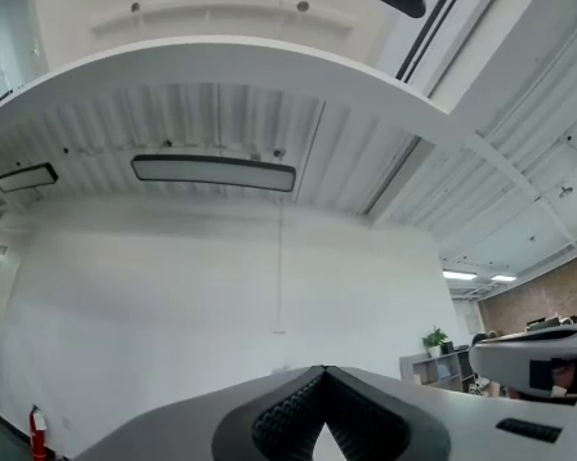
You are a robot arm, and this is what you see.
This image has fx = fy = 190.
**Question:** What is the distance between the camera and the surface at [334, 122]? Tell me briefly.
**Answer:** The depth of the surface at [334, 122] is 1.41 m.

**Question:** depth of the surface at [251, 111]
Use a full sentence.
**Answer:** The image puts the surface at [251, 111] at a depth of 1.37 m.

**Question:** Is the surface at [290, 295] set back farther from the camera than the surface at [226, 349]?
**Answer:** Yes.

**Question:** Estimate how far from the lens the surface at [193, 290] is. Use a full sentence.
**Answer:** The surface at [193, 290] lies at roughly 1.42 m from the camera.

**Question:** Could you work out the distance between the surface at [334, 122] and the surface at [468, 164]? Use a full sentence.
**Answer:** Measured point to point, the surface at [334, 122] and the surface at [468, 164] are 1.42 m apart.

**Question:** The surface at [157, 350] — depth? Use a full sentence.
**Answer:** The surface at [157, 350] appears at a camera distance of 1.11 m.

